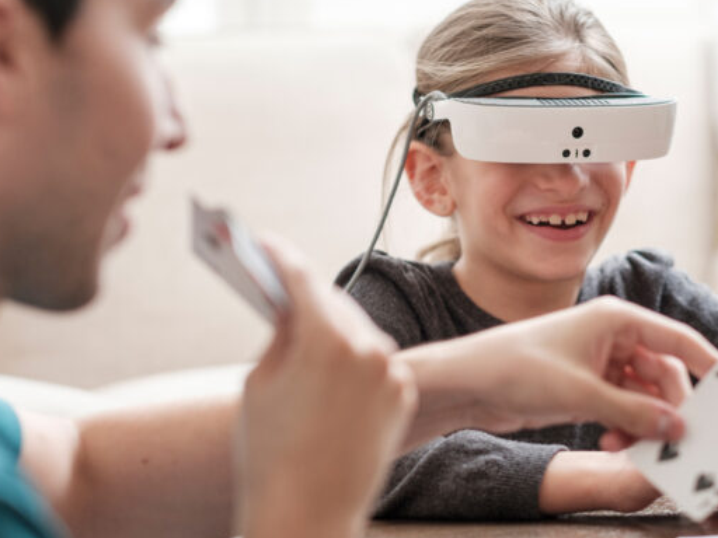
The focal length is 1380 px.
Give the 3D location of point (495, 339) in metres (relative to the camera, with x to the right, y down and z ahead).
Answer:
(0.12, 0.06, 1.17)

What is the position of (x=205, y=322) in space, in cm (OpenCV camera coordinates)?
(-31, 11, 279)

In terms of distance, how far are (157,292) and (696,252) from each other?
119cm

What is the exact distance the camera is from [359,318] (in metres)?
0.94

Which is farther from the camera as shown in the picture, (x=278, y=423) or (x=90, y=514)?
(x=90, y=514)

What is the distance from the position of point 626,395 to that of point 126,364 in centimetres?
176

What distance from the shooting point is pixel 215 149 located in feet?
9.40

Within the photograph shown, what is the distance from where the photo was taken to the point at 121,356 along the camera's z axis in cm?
276

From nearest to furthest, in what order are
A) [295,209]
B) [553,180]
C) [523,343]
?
[523,343]
[553,180]
[295,209]

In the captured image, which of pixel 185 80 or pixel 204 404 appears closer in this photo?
pixel 204 404

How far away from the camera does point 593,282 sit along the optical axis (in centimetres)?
183

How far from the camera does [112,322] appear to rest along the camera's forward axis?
9.06 feet

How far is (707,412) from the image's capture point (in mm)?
1130

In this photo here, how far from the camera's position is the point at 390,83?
298 cm

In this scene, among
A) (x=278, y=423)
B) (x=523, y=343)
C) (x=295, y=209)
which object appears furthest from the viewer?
(x=295, y=209)

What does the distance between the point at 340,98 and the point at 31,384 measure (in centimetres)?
107

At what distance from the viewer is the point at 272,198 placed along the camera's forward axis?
2851mm

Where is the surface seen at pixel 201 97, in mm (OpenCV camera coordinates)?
(-329, -359, 2897)

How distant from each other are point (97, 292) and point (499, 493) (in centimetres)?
48

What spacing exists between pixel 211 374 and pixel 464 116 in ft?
3.31

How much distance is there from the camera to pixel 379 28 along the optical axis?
10.2 ft

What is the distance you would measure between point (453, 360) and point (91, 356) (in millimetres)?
1683

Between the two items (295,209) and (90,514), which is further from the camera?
(295,209)
